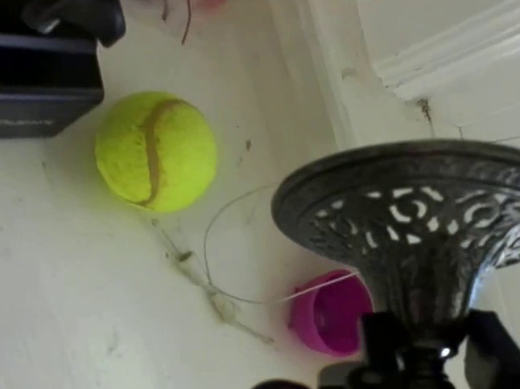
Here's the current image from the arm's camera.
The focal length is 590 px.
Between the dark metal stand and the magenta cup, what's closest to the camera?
the dark metal stand
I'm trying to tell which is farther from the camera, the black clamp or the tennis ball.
the tennis ball
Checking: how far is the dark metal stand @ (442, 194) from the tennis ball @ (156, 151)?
~0.198 m
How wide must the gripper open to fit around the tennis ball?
~0.065 m
